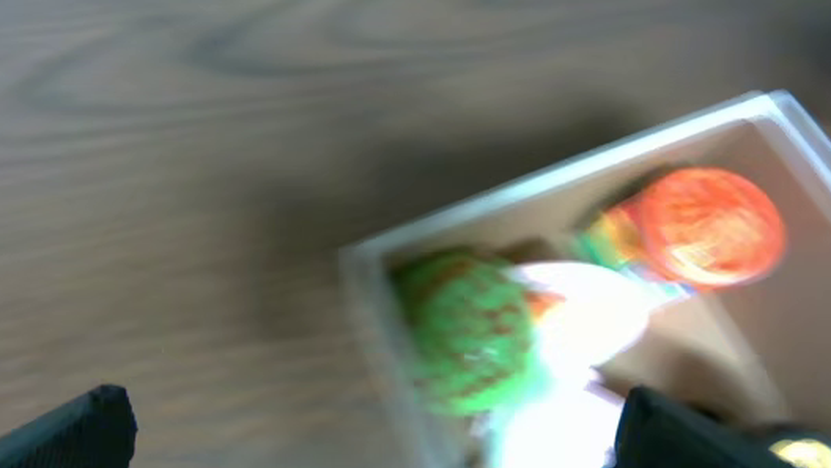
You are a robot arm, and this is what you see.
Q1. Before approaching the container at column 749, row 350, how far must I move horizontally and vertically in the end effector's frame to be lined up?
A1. 198 mm right, 97 mm down.

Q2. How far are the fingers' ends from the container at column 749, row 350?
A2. 260 mm.

